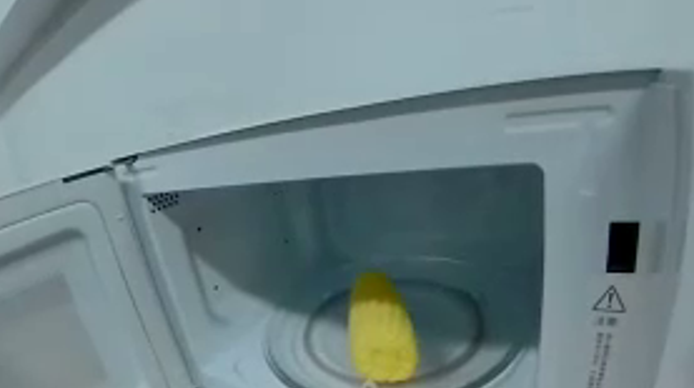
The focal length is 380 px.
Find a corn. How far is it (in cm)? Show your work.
Position in the image: (379, 331)
Endpoints: (349, 332), (411, 324)
Apparent size = √((411 - 349)² + (332 - 324)²) = 63 px
True size ≈ 4.8 cm
Distance = focal length × true size / apparent size = 380 × 4.8 / 63 = 29.0 cm
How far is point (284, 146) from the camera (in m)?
0.205
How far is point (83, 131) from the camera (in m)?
1.131
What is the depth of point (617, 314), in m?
0.136
